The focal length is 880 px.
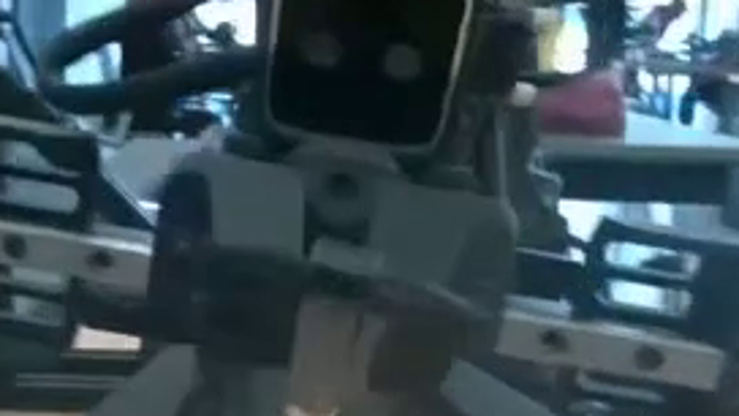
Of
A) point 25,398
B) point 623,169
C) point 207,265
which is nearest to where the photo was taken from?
point 207,265

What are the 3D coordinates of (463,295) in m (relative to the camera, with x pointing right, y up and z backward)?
(0.016, -0.016, -0.168)

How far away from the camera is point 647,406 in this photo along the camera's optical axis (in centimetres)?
20.3

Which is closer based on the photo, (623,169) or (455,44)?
(455,44)

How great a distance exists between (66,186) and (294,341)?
0.271ft

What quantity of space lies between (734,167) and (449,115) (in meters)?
0.86

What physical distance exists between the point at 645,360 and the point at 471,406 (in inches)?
4.49

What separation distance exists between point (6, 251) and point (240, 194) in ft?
0.19

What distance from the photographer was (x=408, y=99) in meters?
0.20

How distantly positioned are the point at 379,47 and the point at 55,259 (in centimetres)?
8.4

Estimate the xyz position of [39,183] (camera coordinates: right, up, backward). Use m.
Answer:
(-0.075, 0.006, -0.192)

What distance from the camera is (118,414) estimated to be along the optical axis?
0.08 metres

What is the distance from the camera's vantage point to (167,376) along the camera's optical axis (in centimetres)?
9.1

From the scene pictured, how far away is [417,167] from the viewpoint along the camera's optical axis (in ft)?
0.68

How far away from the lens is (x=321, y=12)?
7.65 inches

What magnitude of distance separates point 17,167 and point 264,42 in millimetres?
63

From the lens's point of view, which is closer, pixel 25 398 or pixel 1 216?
pixel 1 216

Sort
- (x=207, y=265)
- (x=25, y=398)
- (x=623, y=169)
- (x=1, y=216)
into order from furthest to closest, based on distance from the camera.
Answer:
(x=623, y=169) > (x=25, y=398) > (x=1, y=216) > (x=207, y=265)

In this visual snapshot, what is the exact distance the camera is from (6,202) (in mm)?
189

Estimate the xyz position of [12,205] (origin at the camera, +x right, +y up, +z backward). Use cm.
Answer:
(-8.0, 0.1, -18.9)

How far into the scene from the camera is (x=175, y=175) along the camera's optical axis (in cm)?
16.6

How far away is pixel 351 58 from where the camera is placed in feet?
0.65
